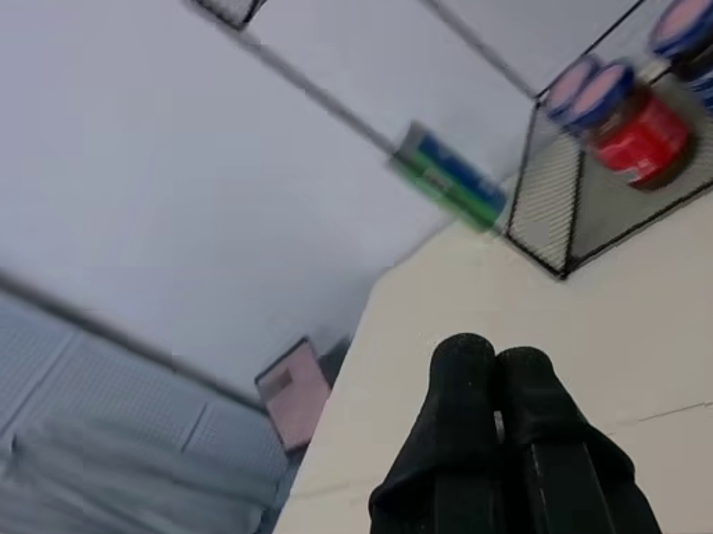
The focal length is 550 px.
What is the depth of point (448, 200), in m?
0.579
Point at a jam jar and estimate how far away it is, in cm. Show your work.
Position in the image: (634, 132)
Edges: (588, 84), (675, 175)
Size in the image = √((675 - 588)² + (175 - 84)²) = 126 px
True size ≈ 9.0 cm
Depth = focal length × true size / size in the image = 550 × 9.0 / 126 = 39.3 cm
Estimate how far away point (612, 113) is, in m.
0.368
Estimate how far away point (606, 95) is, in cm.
36.3
